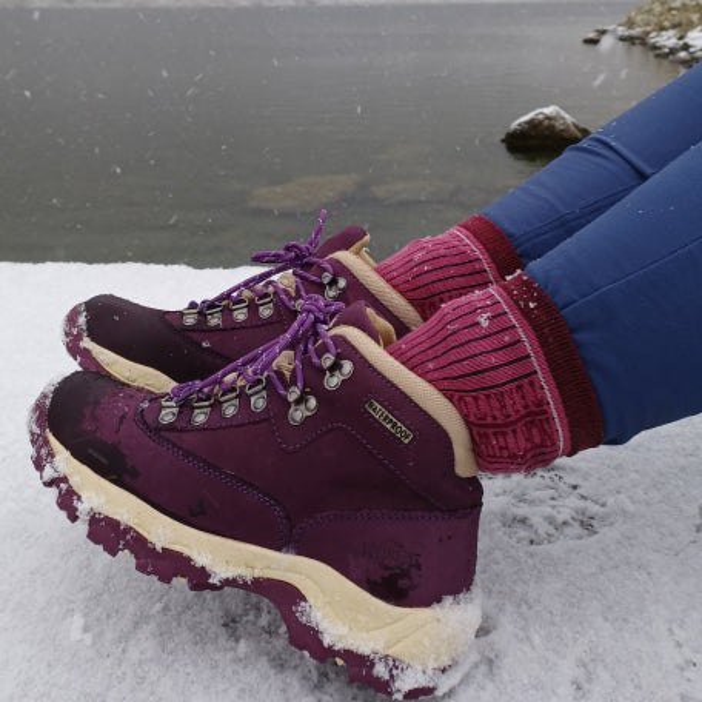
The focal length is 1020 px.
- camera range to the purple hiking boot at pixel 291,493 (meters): 0.64
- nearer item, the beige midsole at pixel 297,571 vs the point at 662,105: beige midsole at pixel 297,571
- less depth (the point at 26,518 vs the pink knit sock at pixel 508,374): pink knit sock at pixel 508,374
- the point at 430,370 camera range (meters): 0.61
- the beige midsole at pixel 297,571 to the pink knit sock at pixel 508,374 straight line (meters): 0.18
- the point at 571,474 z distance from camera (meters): 0.81
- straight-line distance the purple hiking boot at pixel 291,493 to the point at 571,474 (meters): 0.27
